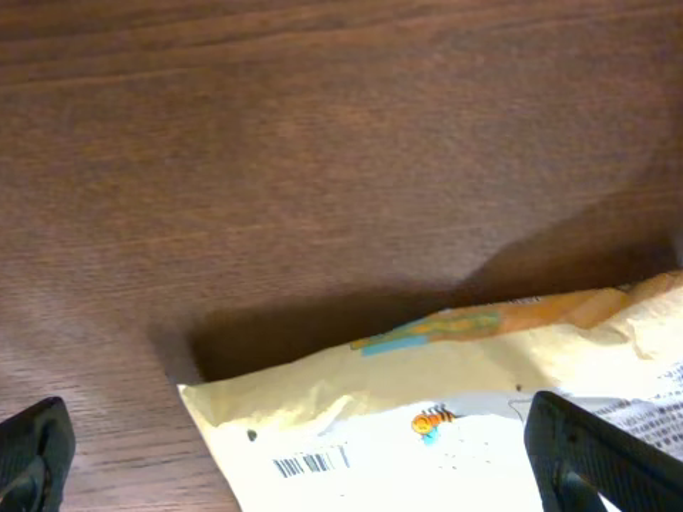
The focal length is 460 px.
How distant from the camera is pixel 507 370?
15.9cm

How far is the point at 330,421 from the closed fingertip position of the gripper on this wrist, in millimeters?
62

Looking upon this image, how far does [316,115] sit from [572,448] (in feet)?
0.367

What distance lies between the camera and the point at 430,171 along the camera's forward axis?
15.7cm

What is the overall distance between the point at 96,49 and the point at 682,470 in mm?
167

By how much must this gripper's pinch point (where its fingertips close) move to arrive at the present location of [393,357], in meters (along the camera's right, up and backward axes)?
(0.027, -0.001, -0.067)

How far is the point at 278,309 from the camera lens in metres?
0.171

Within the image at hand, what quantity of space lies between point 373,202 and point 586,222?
0.076m

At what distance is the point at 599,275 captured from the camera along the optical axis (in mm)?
176

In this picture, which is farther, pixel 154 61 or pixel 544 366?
pixel 544 366

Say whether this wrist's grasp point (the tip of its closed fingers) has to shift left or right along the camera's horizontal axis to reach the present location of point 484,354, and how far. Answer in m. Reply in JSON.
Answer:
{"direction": "right", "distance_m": 0.057}

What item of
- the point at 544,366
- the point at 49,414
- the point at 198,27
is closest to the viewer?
the point at 49,414

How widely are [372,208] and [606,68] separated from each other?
84mm

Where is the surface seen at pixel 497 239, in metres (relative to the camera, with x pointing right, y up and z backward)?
(0.055, 0.006, -0.168)

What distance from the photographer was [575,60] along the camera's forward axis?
0.148 metres

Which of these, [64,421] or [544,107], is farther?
[544,107]

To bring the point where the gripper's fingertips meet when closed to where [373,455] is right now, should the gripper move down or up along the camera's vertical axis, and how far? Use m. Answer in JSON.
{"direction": "down", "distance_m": 0.035}

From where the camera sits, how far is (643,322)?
0.155 metres

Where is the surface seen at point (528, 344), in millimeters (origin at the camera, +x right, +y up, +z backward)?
(62, -30, -159)

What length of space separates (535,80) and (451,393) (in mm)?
103

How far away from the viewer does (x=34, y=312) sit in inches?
6.43

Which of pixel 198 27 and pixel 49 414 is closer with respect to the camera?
pixel 49 414

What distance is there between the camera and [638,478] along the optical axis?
6.9cm

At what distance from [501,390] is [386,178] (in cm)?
8.0

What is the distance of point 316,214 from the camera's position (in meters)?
0.159

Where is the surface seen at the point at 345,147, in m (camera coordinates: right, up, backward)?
(0.001, 0.035, -0.152)

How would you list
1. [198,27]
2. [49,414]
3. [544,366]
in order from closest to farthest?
[49,414] < [198,27] < [544,366]
